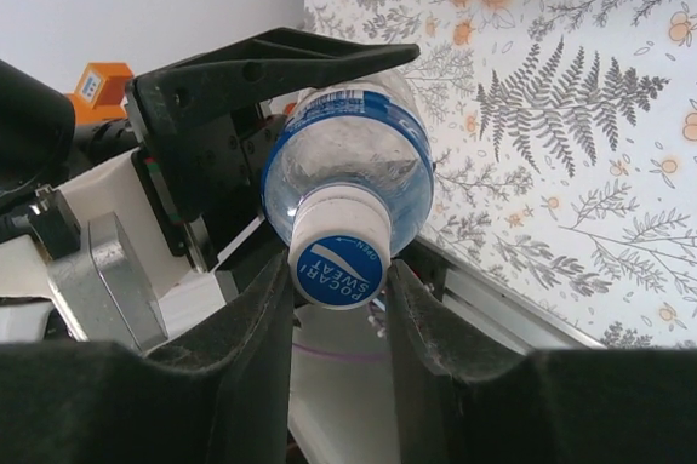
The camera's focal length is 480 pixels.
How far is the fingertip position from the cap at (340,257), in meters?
0.019 m
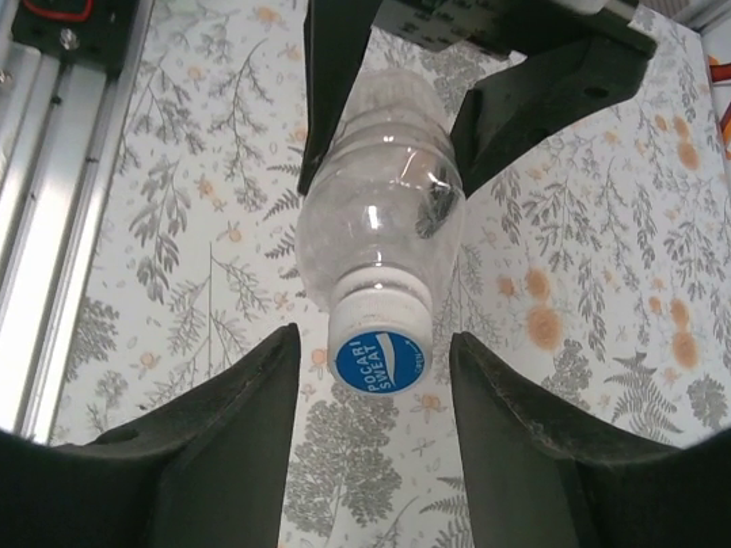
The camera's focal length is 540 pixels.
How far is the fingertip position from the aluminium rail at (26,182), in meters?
0.316 m
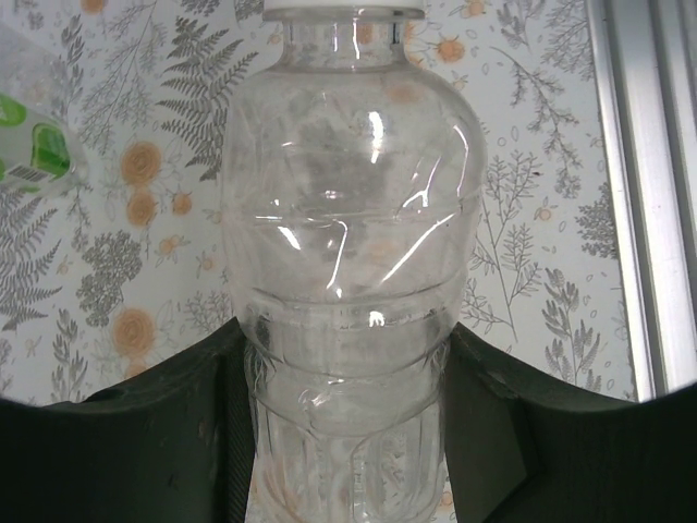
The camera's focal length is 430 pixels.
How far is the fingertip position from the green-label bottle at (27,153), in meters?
0.317 m
